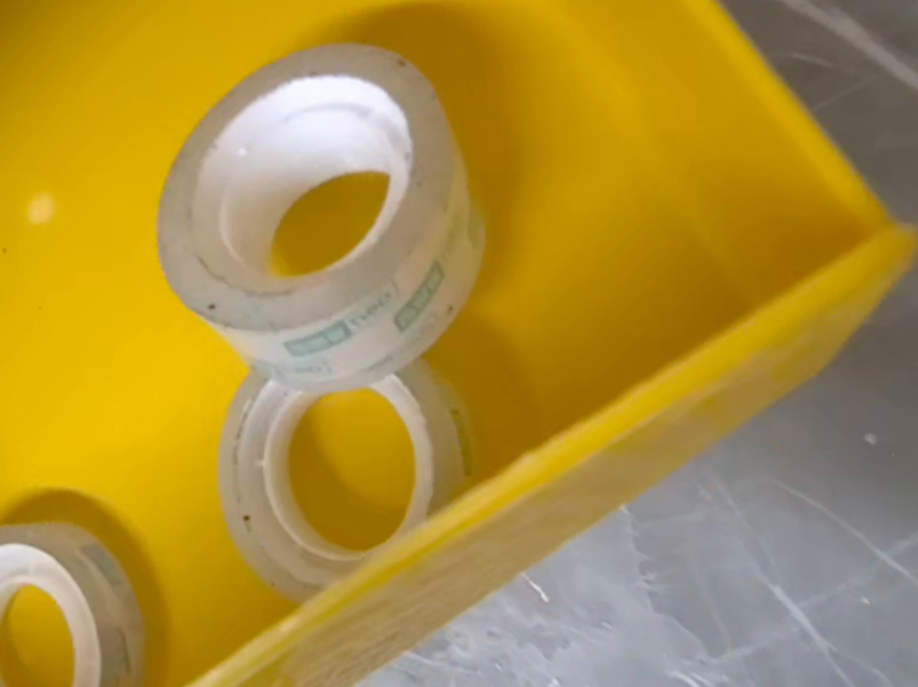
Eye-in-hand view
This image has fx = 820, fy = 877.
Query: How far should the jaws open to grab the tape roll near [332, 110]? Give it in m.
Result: 0.05
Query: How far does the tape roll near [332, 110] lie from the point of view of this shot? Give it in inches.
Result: 5
